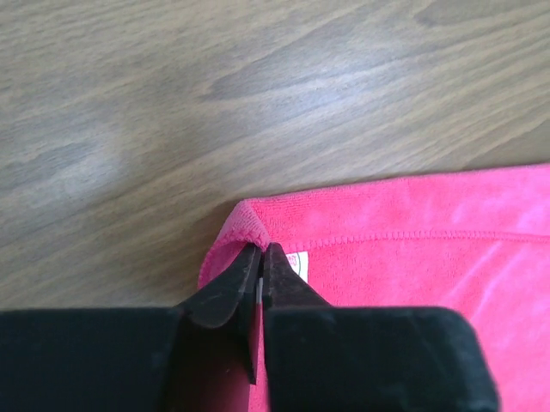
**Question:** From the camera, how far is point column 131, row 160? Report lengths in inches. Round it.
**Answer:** 6 in

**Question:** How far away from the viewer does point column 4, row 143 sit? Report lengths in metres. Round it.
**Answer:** 0.13 m

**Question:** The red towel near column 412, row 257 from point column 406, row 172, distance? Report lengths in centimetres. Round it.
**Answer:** 5 cm

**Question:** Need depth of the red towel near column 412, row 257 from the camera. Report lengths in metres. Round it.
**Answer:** 0.20 m

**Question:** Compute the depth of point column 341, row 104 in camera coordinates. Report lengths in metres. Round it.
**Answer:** 0.17 m

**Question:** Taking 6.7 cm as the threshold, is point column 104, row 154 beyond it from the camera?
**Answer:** yes

